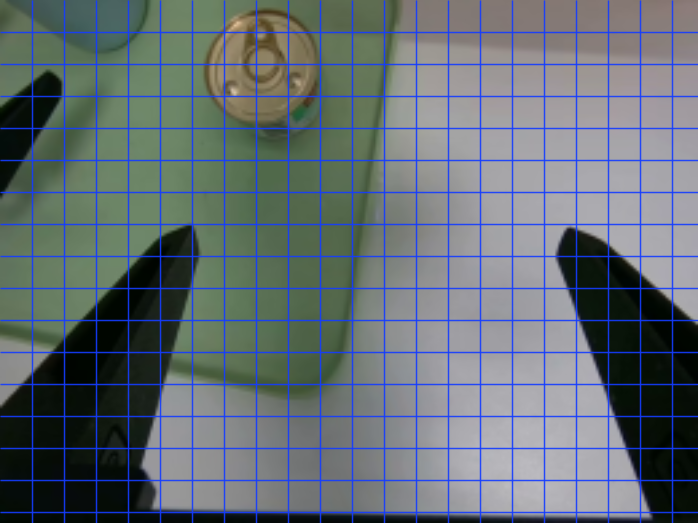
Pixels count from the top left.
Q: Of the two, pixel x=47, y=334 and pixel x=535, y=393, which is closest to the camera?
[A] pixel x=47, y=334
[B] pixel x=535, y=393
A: [B] pixel x=535, y=393
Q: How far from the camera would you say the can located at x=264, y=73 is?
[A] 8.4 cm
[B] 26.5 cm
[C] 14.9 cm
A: [B] 26.5 cm
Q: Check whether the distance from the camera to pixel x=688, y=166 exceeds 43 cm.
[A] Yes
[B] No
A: [B] No
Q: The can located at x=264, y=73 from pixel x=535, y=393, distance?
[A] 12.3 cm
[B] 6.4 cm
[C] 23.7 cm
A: [C] 23.7 cm
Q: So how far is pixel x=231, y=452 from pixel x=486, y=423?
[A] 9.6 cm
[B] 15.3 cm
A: [B] 15.3 cm
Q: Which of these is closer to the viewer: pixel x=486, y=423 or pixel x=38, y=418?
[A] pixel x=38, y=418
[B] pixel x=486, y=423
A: [A] pixel x=38, y=418
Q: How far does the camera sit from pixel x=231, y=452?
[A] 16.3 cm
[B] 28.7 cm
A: [B] 28.7 cm
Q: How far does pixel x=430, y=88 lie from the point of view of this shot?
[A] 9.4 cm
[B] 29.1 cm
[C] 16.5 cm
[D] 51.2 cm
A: [B] 29.1 cm
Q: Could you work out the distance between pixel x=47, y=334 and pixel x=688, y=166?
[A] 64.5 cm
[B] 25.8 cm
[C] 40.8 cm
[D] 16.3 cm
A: [C] 40.8 cm
